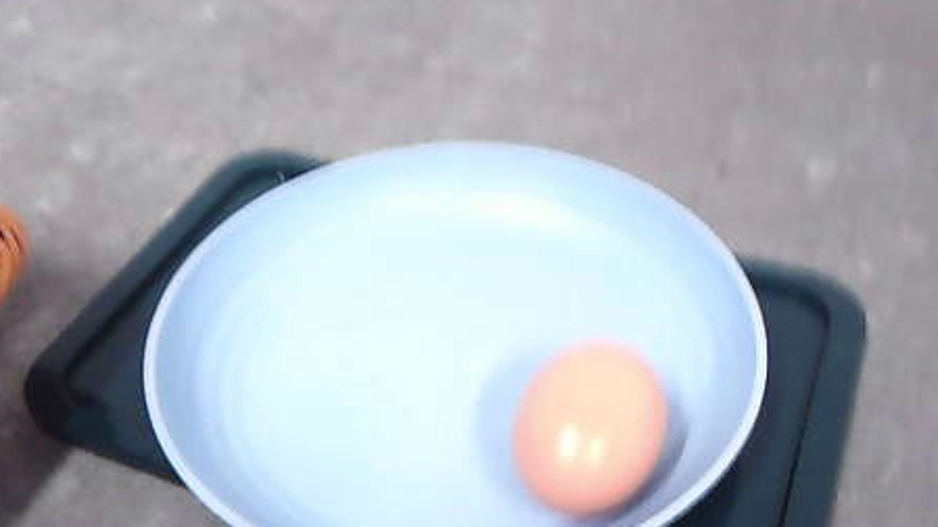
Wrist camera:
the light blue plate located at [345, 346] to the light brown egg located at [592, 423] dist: 0.11 m
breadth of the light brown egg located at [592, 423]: 0.04 m
